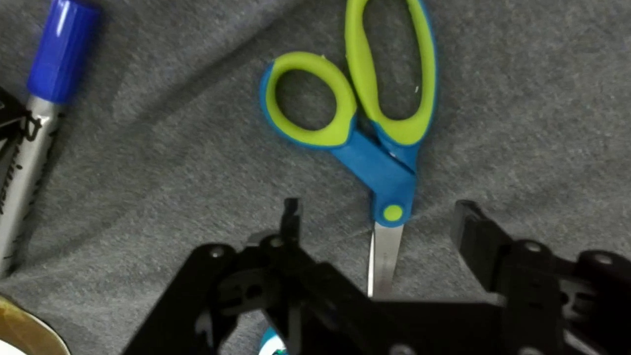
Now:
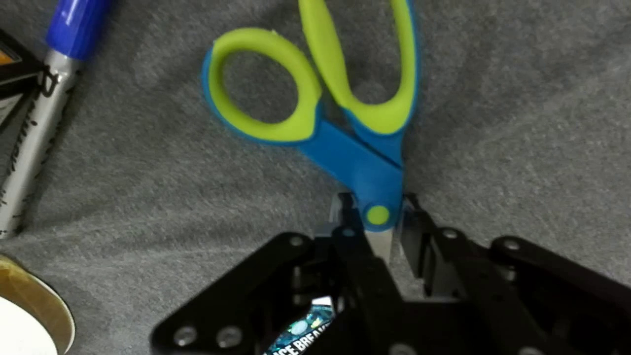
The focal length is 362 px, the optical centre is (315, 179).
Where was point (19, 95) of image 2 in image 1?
[4, 140]
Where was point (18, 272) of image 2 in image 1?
[14, 311]
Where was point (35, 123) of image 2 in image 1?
[20, 167]
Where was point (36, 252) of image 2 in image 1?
[31, 290]
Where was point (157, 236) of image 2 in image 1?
[151, 267]
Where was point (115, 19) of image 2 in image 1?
[93, 61]
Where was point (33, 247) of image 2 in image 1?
[27, 285]
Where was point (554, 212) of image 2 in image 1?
[543, 220]
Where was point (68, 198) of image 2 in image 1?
[58, 235]
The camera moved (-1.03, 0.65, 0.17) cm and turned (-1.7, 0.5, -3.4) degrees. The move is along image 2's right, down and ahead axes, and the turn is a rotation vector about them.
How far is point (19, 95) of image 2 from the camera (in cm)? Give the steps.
In image 1: (4, 140)
Lens distortion: small
Without the rotation = (4, 140) rotated by (1.7, -0.5, 3.4) degrees = (0, 110)
Shift in x = 0 − 19 = -19 px
Pixels from centre = 0 − 315 = -315 px
Depth = (focal length × move right − pixels from centre × move ahead) / shift = (362 × (-1.03) − (-315) × 0.17) / (-19) = (-372.86 − (-53.55)) / (-19) = -319.31 / (-19) = 16.8 cm
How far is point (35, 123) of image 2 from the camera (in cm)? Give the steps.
In image 1: (20, 167)
Lens distortion: small
Without the rotation = (20, 167) rotated by (1.7, -0.5, 3.4) degrees = (16, 138)
Shift in x = 16 − 35 = -19 px
Pixels from centre = 16 − 315 = -299 px
Depth = (focal length × move right − pixels from centre × move ahead) / shift = (362 × (-1.03) − (-299) × 0.17) / (-19) = (-372.86 − (-50.83)) / (-19) = -322.03 / (-19) = 16.9 cm
